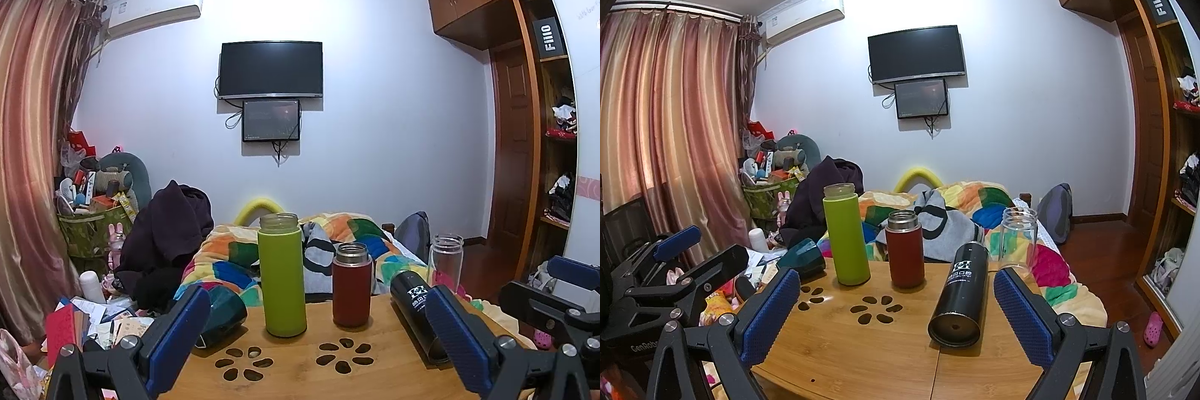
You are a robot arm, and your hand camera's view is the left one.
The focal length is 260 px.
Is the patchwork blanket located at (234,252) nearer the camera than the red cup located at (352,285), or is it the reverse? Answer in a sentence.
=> The red cup is closer.
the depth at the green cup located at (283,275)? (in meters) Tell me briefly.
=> 0.346 meters or so.
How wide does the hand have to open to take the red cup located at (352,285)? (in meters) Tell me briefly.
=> About 0.060 meters across.
